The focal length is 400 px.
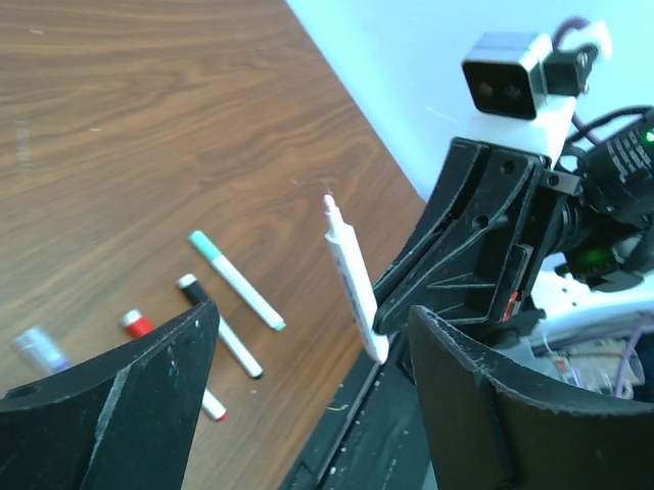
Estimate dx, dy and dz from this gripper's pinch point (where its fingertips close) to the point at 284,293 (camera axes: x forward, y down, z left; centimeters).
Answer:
(27.0, 2.3, 4.3)

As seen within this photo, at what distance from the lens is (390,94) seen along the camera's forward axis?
0.74 meters

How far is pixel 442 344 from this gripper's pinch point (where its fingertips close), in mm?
56

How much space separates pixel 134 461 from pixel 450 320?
0.18 metres

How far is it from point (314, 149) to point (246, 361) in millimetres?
326

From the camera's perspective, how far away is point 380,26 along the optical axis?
697 mm

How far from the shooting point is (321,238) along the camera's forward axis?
0.49m

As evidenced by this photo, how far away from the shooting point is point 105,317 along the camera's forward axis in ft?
0.95

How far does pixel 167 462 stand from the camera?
0.342ft

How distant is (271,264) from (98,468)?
0.35 meters

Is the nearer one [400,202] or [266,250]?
[266,250]

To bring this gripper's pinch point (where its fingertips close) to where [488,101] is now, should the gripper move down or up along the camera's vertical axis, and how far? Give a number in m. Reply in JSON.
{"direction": "up", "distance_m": 0.112}

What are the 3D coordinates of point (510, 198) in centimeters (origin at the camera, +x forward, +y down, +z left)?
(21.1, -2.6, -9.4)

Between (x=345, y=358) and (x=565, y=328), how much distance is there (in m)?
0.54

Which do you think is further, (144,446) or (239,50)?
(239,50)

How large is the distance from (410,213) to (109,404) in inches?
25.26

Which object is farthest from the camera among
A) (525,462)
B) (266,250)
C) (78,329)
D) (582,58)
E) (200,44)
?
(200,44)

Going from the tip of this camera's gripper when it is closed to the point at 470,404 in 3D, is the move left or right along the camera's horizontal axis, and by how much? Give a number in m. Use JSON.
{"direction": "right", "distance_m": 0.035}

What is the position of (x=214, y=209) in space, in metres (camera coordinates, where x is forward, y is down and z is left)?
(0.398, -0.039, 0.119)

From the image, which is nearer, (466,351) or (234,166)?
(466,351)

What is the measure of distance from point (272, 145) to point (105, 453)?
1.509ft

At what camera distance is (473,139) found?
24.6cm

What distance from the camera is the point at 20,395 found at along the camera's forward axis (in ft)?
0.22

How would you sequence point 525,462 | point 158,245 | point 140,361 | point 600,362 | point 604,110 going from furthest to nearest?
point 600,362 → point 604,110 → point 158,245 → point 140,361 → point 525,462

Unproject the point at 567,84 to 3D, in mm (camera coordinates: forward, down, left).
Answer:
(205, -85, -122)

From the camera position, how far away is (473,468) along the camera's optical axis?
0.241 feet

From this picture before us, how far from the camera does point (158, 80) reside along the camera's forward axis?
0.41 meters
